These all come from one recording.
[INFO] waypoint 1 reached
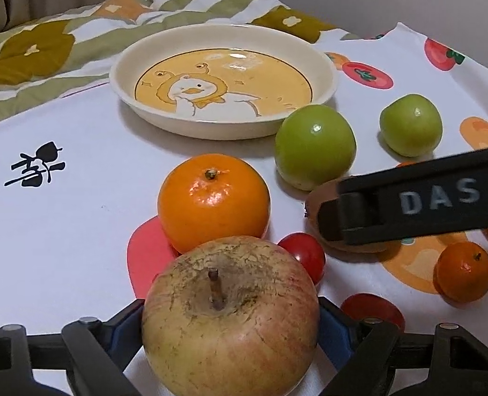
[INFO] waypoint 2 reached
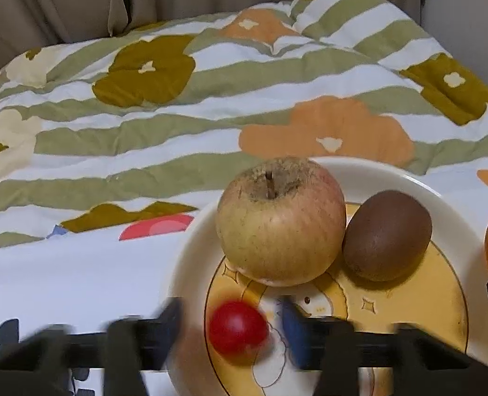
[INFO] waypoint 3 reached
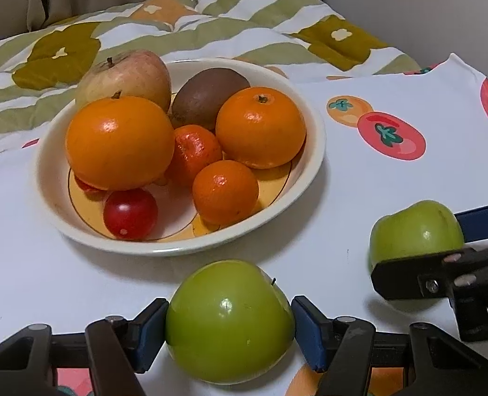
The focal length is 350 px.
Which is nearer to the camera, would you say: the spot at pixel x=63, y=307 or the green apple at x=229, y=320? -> The green apple at x=229, y=320
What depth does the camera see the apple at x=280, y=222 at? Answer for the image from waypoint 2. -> 0.167 m
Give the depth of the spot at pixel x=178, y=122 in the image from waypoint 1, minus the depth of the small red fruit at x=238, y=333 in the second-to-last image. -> 0.066 m
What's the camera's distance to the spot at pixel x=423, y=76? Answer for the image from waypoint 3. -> 0.348 m
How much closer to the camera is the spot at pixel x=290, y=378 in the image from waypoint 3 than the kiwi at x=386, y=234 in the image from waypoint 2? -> 0.034 m
